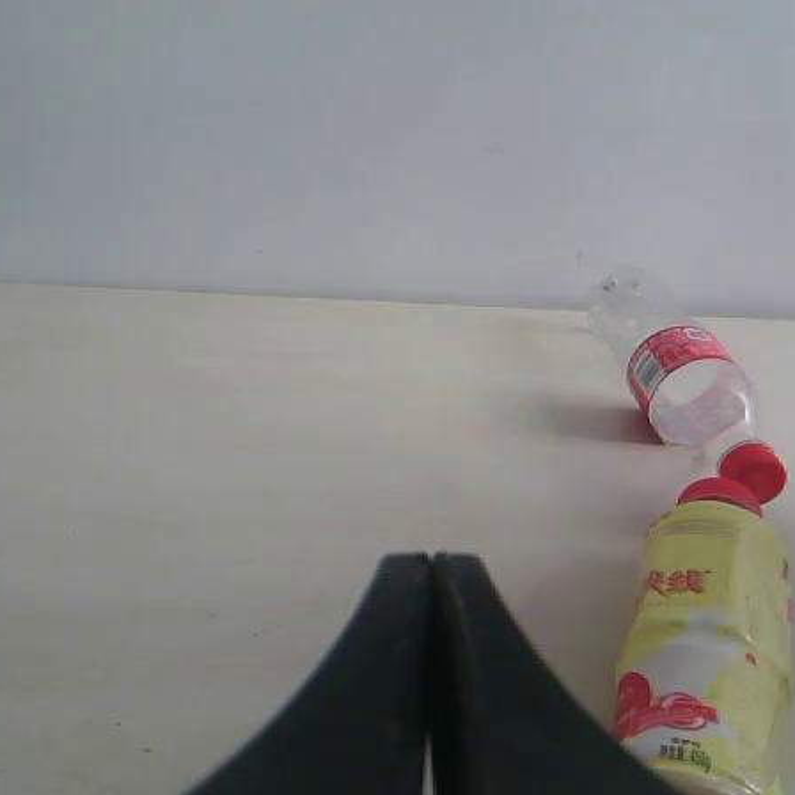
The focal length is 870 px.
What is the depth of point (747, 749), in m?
0.28
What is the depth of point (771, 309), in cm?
75.3
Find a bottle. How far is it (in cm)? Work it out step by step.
Position in the image: (703, 675)
Edges: (617, 665), (790, 664)
Size in the image = sqrt((790 - 617)**2 + (665 - 664)**2) = 173 px
Actual size ~ 6.2 cm
Distance = focal length * actual size / size in the image = 870 * 6.2 / 173 = 31.2 cm
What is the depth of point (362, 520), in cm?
45.0
